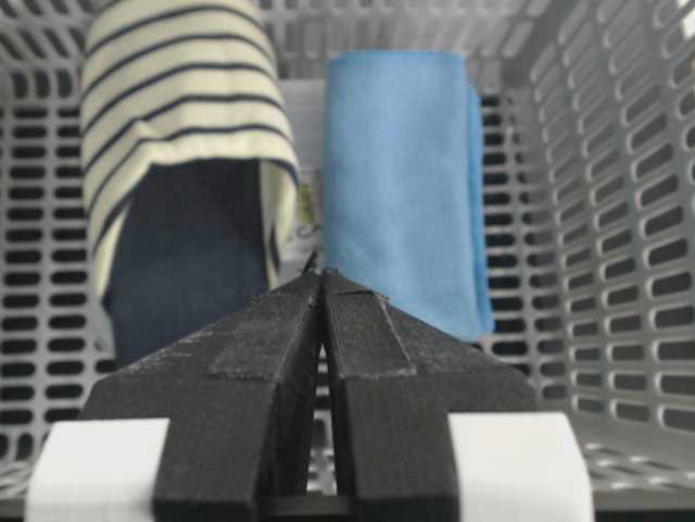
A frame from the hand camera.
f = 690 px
Question: Give me the direct distance from the point at (174,320) to the point at (390,141). Give it in m. Return JSON.
Answer: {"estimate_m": 0.142}

Question: How far back from the lens is the point at (264,250) (m)? Return JSON.
Answer: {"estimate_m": 0.363}

Question: depth of the point at (174,320)
Give it in m. Return JSON.
Answer: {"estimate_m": 0.350}

Question: How far is the point at (390,141) from where the picture was taken (m)? Return JSON.
Answer: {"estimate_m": 0.351}

